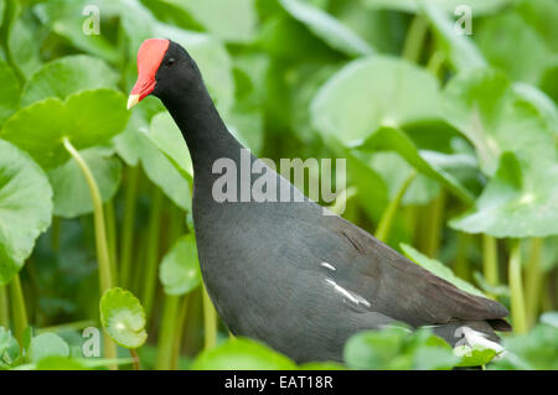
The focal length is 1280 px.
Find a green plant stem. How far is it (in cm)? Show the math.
Position in the image: (99, 239)
Endpoints: (65, 138), (114, 368)
Span in the image = √((114 - 65)² + (368 - 138)²) = 235 px
Physical span ≈ 15.4 cm
Distance = focal length × physical span / span in the image = 1280 × 15.4 / 235 = 83.9 cm
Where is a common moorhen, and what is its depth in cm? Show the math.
Position in the image: (292, 243)
Endpoints: (132, 98), (451, 343)
Span in the image = √((451 - 132)² + (343 - 98)²) = 402 px
Physical span ≈ 23.2 cm
Distance = focal length × physical span / span in the image = 1280 × 23.2 / 402 = 73.9 cm
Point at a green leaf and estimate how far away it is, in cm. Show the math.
Position in the image: (373, 98)
Endpoints: (311, 114), (437, 83)
Span in the image = √((437 - 311)² + (114 - 83)²) = 130 px
Physical span ≈ 10.6 cm
Distance = focal length × physical span / span in the image = 1280 × 10.6 / 130 = 104.4 cm
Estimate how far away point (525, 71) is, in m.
1.17
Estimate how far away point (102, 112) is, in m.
0.83
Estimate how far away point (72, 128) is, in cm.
83.2
